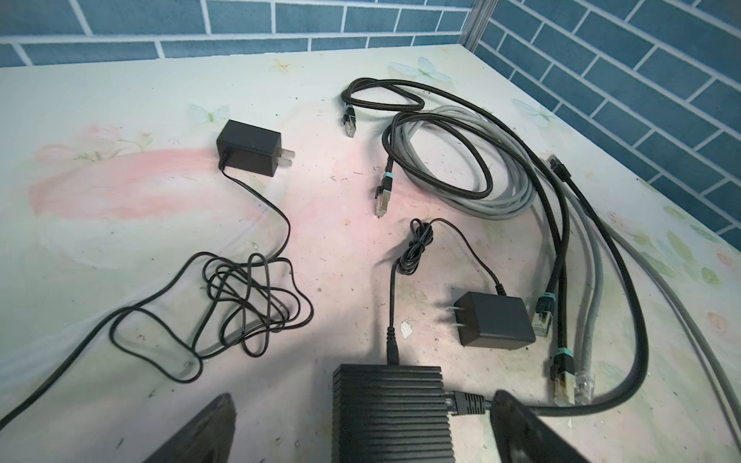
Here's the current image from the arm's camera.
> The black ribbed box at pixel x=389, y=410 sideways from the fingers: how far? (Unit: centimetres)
Approximately 1.8cm right.
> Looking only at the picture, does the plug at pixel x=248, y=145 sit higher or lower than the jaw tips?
The plug at pixel x=248, y=145 is higher in the picture.
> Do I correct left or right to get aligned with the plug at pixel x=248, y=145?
Should be left.
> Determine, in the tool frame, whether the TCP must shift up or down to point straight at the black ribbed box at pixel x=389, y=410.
It's down.
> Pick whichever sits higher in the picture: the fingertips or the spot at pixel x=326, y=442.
In the picture, the fingertips appear higher than the spot at pixel x=326, y=442.
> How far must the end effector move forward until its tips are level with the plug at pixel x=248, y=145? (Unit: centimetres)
About 19.0cm.
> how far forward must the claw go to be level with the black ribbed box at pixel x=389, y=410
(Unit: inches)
Estimated 1.3in.
